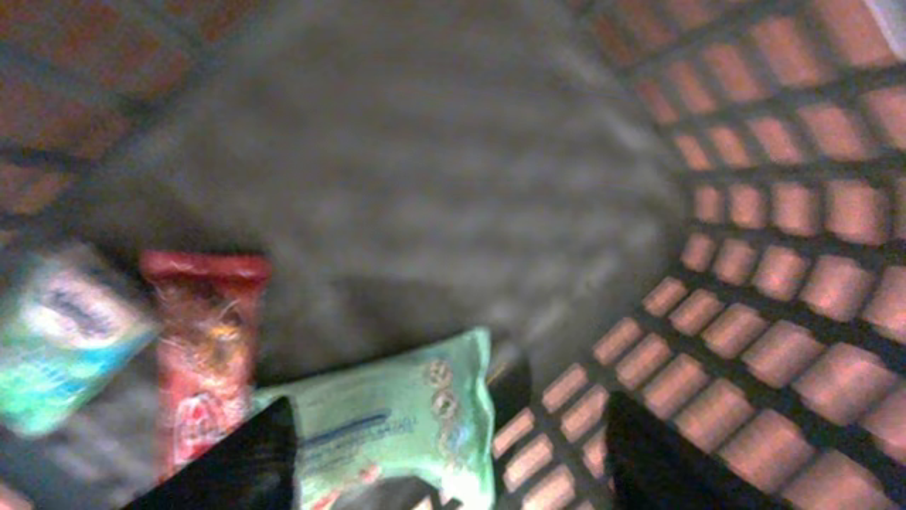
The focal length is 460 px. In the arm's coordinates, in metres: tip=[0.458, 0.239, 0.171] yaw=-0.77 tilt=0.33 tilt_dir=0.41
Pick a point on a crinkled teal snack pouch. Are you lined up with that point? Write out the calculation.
Crinkled teal snack pouch: pixel (394, 415)
Spot straight below the gripper: (415, 275)
Gap right in the image ≈ -0.012 m
Gap up in the image ≈ -0.067 m
Image right, in the arm's axes = (cos(yaw), sin(yaw)) = (cos(-0.77), sin(-0.77)) = (0.718, -0.696)
Image up, in the arm's axes = (-sin(yaw), cos(yaw)) = (0.696, 0.718)
Move = gap right · image right + gap up · image up = -0.012 · (0.718, -0.696) + (-0.067) · (0.696, 0.718) = (-0.055, -0.040) m
Target = tip + move = (0.458, 0.239) + (-0.055, -0.040) = (0.403, 0.199) m
Distance to move = √((-0.055)² + (-0.040)²) = 0.068 m
Lined up (within 0.02 m)? 0.068 ≥ 0.02, so no
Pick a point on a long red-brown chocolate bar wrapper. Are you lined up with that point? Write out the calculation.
Long red-brown chocolate bar wrapper: pixel (208, 285)
Spot straight below the gripper: (415, 275)
Gap right in the image ≈ -0.099 m
Gap up in the image ≈ -0.001 m
Image right, in the arm's axes = (cos(yaw), sin(yaw)) = (cos(-0.77), sin(-0.77)) = (0.718, -0.696)
Image up, in the arm's axes = (-sin(yaw), cos(yaw)) = (0.696, 0.718)
Move = gap right · image right + gap up · image up = -0.099 · (0.718, -0.696) + (-0.001) · (0.696, 0.718) = (-0.072, 0.068) m
Target = tip + move = (0.458, 0.239) + (-0.072, 0.068) = (0.386, 0.307) m
Distance to move = √((-0.072)² + 0.068²) = 0.099 m
Lined up (within 0.02 m)? 0.099 ≥ 0.02, so no
